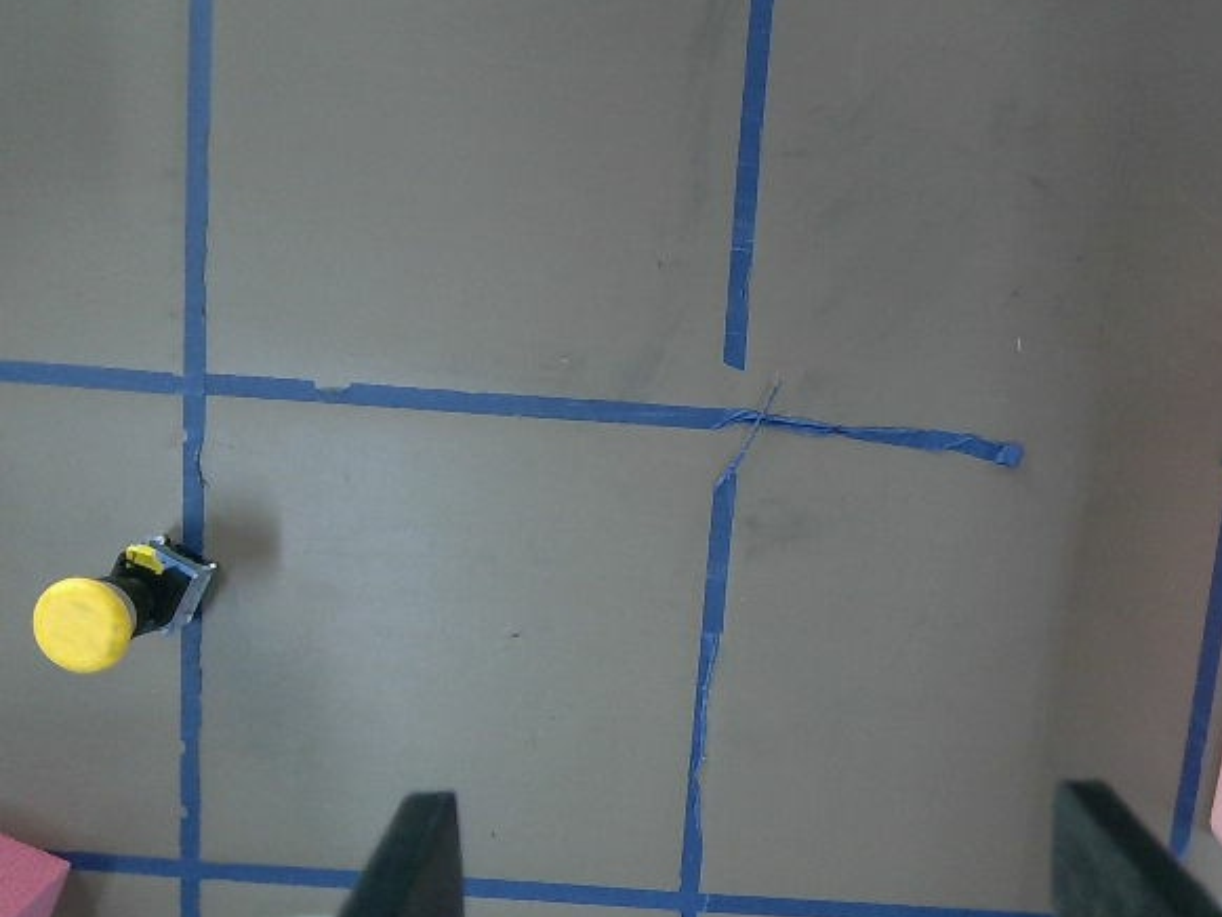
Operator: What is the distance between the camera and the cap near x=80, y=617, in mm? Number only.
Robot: 378
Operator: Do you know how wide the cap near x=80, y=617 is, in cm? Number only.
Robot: 3.9
